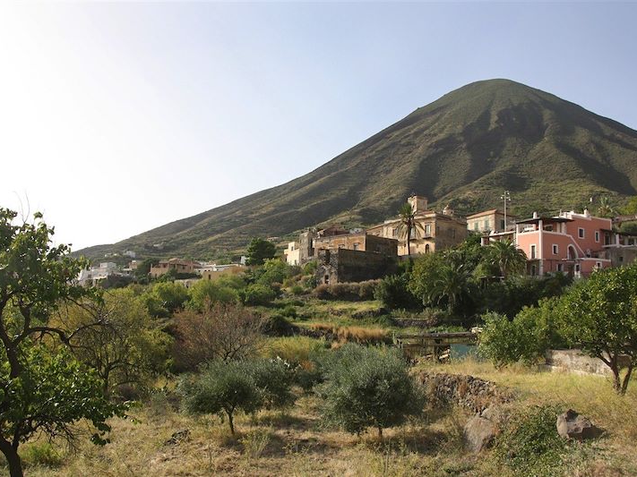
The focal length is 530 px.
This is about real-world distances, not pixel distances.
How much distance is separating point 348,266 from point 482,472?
46.5m

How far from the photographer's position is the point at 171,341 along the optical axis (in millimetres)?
30402

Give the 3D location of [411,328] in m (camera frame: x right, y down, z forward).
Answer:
(7.51, 7.31, 43.30)

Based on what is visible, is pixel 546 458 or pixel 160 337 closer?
pixel 546 458

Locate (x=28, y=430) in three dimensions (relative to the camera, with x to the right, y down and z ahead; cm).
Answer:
(-422, 280, 770)

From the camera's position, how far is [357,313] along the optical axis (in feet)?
154

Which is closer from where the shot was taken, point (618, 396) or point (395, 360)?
point (618, 396)

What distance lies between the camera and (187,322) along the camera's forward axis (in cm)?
3196

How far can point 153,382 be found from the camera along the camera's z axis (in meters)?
26.6

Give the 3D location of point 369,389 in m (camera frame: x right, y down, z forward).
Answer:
(1.46, 4.33, 15.31)

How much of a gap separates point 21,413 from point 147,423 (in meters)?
12.6

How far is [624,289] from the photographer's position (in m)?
12.2

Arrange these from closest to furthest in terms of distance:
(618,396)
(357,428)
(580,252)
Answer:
(618,396), (357,428), (580,252)

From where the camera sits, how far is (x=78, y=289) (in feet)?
27.1

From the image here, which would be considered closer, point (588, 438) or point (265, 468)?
point (588, 438)

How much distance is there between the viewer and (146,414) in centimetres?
1992

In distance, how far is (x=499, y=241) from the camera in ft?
158

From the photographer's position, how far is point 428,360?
28953 millimetres

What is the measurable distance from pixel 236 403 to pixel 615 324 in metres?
11.2

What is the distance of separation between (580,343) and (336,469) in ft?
22.4

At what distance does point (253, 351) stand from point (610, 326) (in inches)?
780

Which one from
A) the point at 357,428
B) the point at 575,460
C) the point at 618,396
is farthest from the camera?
the point at 357,428

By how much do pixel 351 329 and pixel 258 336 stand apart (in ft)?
38.9
